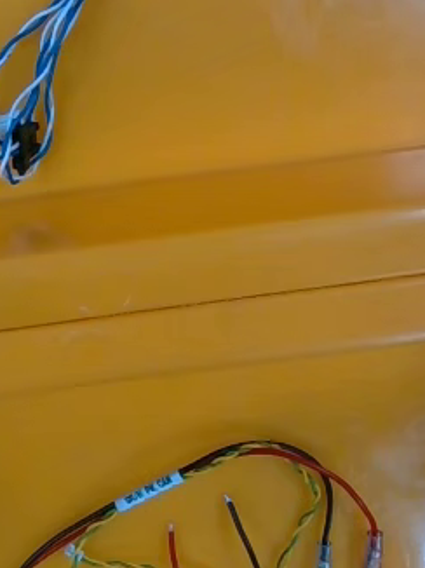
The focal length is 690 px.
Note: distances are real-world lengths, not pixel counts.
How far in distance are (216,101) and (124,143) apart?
28 millimetres

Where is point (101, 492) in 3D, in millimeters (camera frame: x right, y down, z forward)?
(-36, 69, 221)

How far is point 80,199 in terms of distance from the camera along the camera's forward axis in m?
0.193

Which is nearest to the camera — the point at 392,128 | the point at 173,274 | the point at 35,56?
the point at 173,274

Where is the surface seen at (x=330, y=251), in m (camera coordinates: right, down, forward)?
(0.024, -0.006, 0.148)

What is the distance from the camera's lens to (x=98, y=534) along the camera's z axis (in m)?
0.224

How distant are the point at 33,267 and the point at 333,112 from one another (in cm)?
10.6

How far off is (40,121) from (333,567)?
0.178 metres

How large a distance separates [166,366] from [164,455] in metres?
0.083

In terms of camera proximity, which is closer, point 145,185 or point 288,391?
point 145,185

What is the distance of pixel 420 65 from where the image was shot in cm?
20.6

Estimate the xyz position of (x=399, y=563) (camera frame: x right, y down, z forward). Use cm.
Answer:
(6.5, 9.8, 24.5)

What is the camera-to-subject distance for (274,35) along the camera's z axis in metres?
0.197

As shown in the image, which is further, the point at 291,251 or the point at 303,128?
the point at 303,128

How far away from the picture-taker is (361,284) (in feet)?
0.493

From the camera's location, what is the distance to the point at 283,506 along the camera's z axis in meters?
0.233

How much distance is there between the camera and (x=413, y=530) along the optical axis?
0.796 ft

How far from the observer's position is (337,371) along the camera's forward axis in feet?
0.735

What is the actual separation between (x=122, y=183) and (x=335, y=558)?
5.83 inches

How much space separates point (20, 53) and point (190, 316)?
9.3 cm

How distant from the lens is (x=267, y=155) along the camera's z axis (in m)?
0.205

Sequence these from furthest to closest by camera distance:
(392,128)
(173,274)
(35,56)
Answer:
1. (392,128)
2. (35,56)
3. (173,274)

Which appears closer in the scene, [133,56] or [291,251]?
[291,251]
